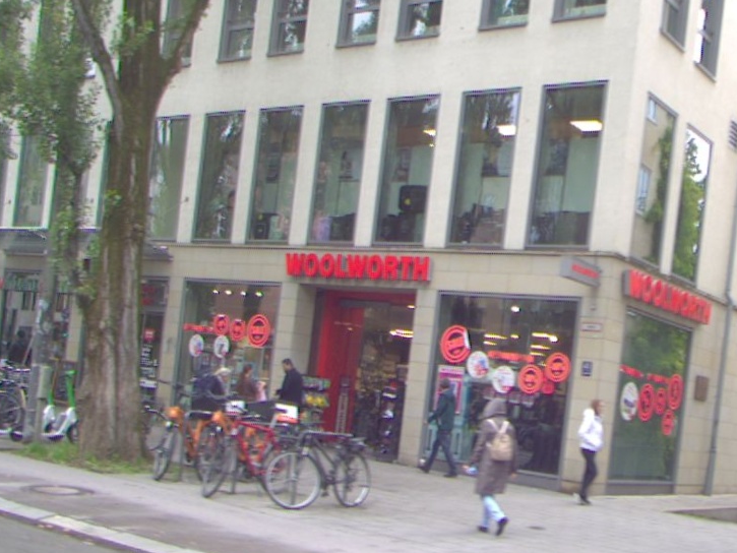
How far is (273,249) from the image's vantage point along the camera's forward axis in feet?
76.7

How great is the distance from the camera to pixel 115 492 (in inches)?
467

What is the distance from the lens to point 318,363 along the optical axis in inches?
912

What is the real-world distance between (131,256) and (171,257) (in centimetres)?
1037

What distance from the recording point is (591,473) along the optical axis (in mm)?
15681

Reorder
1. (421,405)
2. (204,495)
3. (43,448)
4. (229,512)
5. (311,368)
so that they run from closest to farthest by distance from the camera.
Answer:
(229,512), (204,495), (43,448), (421,405), (311,368)

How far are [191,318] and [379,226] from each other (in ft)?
20.2

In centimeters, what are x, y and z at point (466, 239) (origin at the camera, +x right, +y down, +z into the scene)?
(197, -71, 2019)

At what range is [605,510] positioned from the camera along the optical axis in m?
15.2

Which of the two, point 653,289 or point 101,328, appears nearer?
point 101,328

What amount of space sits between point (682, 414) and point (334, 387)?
26.0 ft

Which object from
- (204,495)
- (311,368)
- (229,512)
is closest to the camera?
(229,512)

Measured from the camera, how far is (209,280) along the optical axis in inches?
971

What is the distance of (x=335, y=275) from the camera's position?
21773 millimetres

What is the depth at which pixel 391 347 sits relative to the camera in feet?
103

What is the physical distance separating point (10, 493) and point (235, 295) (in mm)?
15145

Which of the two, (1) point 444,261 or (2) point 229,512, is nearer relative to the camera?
(2) point 229,512

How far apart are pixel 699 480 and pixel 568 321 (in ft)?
16.2

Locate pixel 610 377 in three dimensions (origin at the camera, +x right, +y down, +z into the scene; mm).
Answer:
(4374, 1720, 17754)

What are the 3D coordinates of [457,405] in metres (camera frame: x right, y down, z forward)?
(1.68, 2.32, 18.76)

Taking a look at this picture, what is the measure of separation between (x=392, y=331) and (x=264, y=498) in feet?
42.3

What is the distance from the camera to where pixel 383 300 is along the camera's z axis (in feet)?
73.0

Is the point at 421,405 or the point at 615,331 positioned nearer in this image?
the point at 615,331
